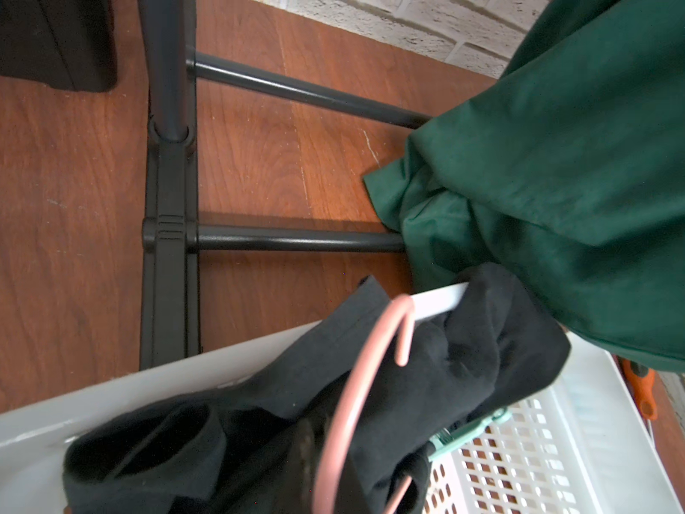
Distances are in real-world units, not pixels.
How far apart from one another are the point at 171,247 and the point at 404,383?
16.9cm

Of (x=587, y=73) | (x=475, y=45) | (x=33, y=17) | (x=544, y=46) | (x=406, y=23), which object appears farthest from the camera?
(x=475, y=45)

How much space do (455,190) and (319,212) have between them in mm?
130

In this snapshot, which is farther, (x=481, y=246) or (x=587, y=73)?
(x=481, y=246)

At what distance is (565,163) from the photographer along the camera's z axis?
0.697ft

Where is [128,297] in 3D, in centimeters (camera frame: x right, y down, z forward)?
(-16.2, 2.8, 20.4)

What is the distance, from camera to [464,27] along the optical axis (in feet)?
1.604

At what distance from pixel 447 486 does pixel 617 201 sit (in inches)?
10.06

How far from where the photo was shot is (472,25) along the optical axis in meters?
0.491

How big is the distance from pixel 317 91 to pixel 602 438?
0.498m

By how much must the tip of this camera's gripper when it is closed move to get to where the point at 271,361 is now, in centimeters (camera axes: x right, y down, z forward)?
(-2.6, -0.8, 3.5)

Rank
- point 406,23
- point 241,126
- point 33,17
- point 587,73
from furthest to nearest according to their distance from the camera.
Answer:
point 406,23 → point 241,126 → point 587,73 → point 33,17

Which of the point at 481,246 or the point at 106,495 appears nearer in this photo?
the point at 106,495

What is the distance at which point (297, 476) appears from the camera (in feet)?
0.220

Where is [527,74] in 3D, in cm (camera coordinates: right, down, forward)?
(14.0, -13.0, 23.7)

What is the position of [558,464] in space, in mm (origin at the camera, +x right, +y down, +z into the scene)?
(160, 146, 224)

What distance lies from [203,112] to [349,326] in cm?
25.2

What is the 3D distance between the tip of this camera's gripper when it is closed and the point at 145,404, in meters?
0.074

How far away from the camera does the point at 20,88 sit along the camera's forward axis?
0.697 ft

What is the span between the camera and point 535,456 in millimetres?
233

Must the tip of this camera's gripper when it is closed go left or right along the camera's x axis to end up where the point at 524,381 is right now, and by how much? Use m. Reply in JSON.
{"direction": "right", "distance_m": 0.146}

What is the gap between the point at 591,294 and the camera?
0.212 metres

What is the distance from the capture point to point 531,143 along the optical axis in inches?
9.26

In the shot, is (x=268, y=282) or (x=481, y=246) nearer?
(x=268, y=282)

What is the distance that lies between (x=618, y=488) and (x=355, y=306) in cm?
44.2

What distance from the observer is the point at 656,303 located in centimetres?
19.1

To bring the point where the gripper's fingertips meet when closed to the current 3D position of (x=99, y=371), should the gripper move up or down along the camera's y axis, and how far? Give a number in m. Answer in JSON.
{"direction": "down", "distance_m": 0.020}
